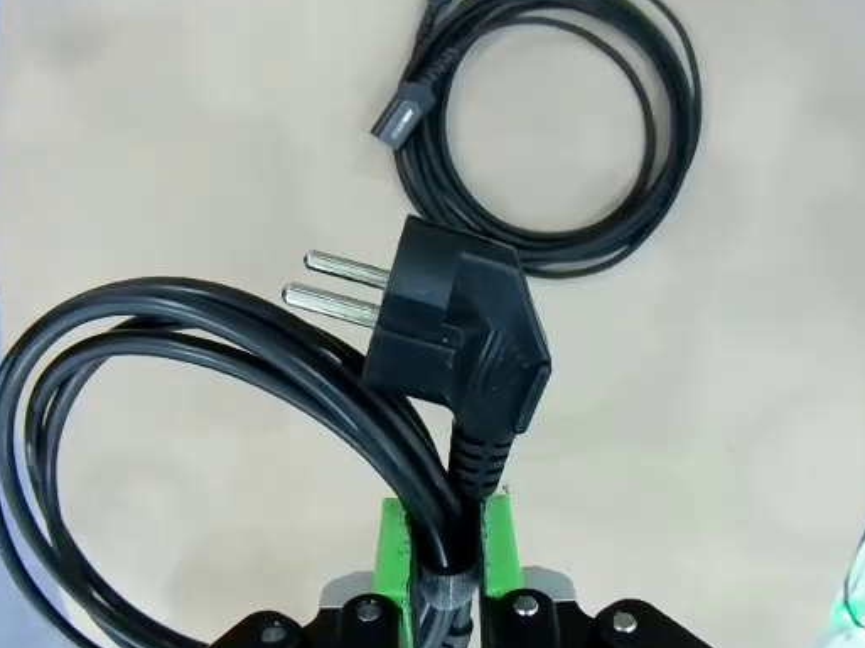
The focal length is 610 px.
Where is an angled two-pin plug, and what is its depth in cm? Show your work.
Pixel: (457, 341)
Endpoints: (383, 388), (518, 264)
Apparent size = √((518 - 383)² + (388 - 264)²) = 183 px
Actual size ≈ 3.5 cm
Distance from the camera = focal length × actual size / apparent size = 610 × 3.5 / 183 = 11.7 cm
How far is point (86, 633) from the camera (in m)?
0.379
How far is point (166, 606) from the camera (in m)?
0.370
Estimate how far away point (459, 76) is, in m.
0.277
